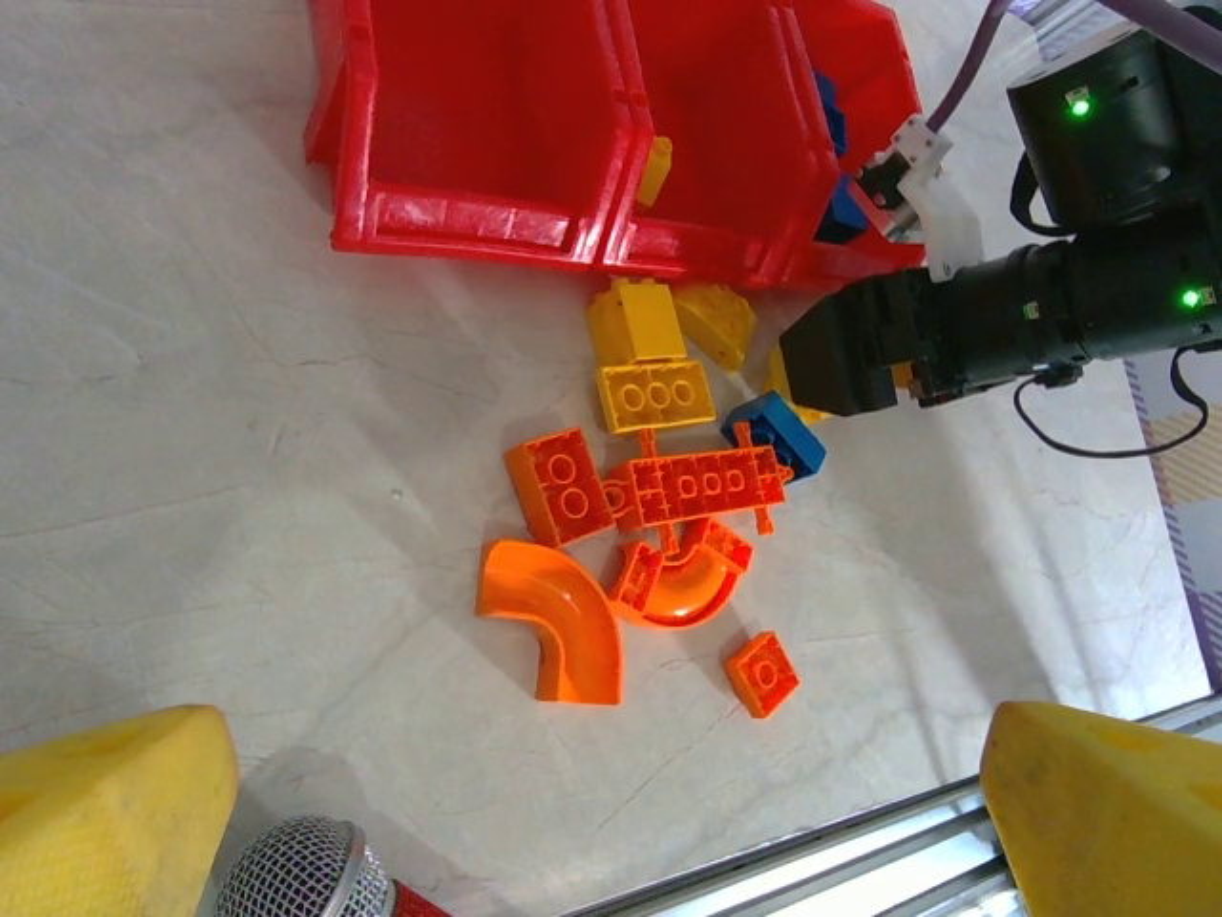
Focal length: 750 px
Which way would a fan aimed from the curved orange arch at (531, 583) at the blue brick at (778, 428) push the air, left or right as seen by the camera?

Right.

From the camera's view, which of right or left makes the statement 'the blue brick at (778, 428) lies to the ___ of the curved orange arch' untrue?

Left.

If y coordinates were measured upward from the bottom edge of the photo, which of the curved orange arch or the yellow brick at (634, 323) would have the smaller y?

The curved orange arch.

In top-left-origin pixel coordinates, would checking whether the y of the curved orange arch exceeds the y of the blue brick at (778, 428) return true?

Yes.

